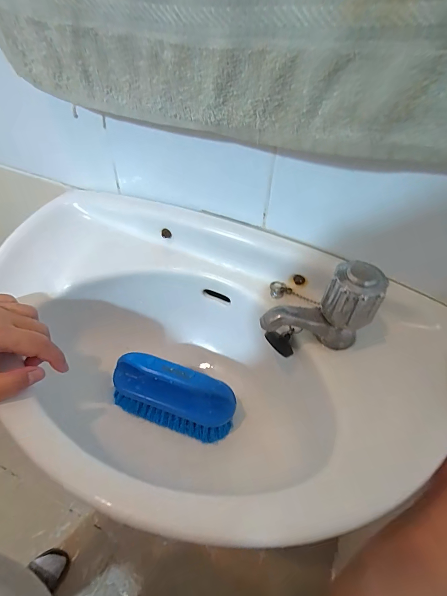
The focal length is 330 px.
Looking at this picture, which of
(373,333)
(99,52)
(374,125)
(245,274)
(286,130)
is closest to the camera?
(374,125)

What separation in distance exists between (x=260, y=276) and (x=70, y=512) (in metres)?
1.16

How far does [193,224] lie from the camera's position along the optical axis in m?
0.40

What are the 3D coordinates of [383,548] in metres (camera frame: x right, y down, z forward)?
(0.120, 0.190, 0.246)

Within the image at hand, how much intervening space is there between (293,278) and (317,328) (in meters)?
0.08

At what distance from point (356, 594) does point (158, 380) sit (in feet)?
0.79

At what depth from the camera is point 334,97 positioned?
226 millimetres

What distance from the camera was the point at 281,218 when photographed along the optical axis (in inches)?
14.28

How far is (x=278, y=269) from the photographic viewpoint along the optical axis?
375mm

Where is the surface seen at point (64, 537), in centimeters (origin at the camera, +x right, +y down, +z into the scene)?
(-50.5, 76.1, 101.5)

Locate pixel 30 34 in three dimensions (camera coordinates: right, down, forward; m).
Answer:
(-0.175, -0.238, 0.297)

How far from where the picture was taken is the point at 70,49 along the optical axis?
0.28 meters

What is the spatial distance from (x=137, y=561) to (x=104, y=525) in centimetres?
15.2

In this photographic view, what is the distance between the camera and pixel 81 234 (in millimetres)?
426

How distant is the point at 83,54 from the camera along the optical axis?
28.3cm

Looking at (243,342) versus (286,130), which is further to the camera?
(243,342)

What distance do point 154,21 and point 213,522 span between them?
0.37 m

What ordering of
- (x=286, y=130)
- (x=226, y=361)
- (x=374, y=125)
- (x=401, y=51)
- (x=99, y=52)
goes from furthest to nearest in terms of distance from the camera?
(x=226, y=361) → (x=99, y=52) → (x=286, y=130) → (x=374, y=125) → (x=401, y=51)

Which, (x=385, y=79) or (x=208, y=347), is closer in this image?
(x=385, y=79)

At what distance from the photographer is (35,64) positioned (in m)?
0.31

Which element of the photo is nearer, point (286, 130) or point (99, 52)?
point (286, 130)

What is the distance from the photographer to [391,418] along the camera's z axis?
0.28 m

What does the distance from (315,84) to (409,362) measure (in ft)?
0.81
